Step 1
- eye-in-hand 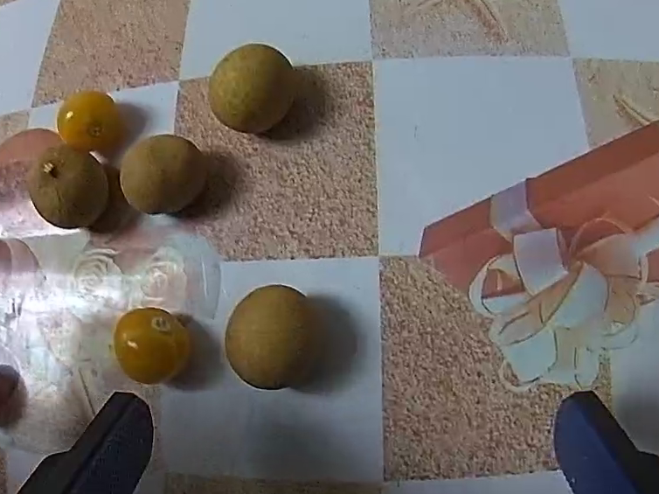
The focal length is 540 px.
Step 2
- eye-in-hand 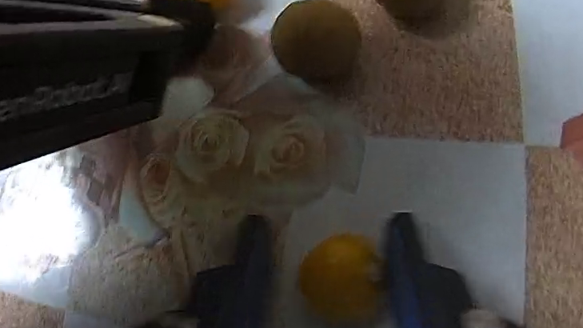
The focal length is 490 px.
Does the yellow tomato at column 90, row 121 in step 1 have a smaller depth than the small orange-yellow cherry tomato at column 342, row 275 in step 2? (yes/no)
No
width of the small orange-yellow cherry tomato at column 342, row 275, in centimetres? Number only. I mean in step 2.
2.0
